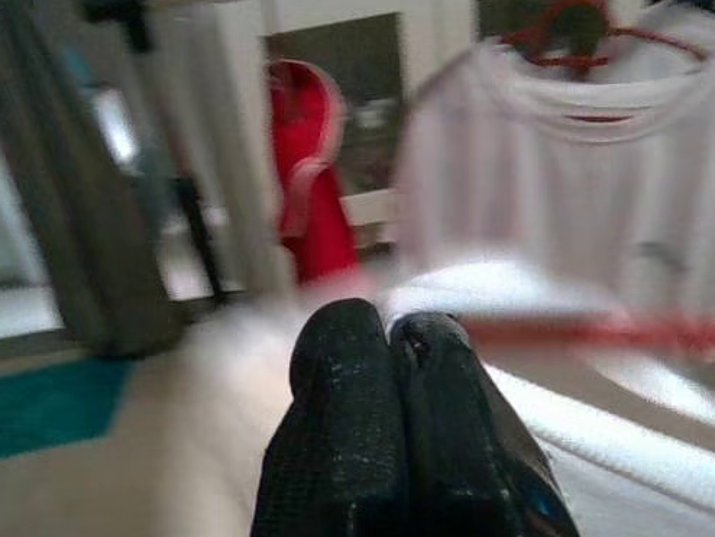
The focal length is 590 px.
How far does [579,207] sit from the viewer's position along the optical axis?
2.144 feet

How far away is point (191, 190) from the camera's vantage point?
2.104 feet

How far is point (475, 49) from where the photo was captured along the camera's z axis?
2.129 ft

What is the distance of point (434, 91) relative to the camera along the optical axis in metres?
0.689

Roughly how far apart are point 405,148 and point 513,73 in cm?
15.3

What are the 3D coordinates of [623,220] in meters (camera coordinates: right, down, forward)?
(0.281, -0.050, 0.636)

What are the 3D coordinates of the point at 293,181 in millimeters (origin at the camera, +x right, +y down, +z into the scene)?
(-69, -92, 630)

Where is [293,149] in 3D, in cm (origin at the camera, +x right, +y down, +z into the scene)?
(-6.9, -12.5, 62.8)

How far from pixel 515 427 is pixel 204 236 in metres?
0.629

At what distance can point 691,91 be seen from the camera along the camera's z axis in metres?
0.569

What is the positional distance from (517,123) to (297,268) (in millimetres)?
287

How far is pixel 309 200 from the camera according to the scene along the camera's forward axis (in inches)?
24.55

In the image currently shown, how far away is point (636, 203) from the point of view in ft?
2.045

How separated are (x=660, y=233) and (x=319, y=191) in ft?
1.174

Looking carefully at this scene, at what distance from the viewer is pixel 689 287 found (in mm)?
628

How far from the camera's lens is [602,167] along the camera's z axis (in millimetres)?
627

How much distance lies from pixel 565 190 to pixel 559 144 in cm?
5.1

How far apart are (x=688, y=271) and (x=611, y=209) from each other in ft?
0.327
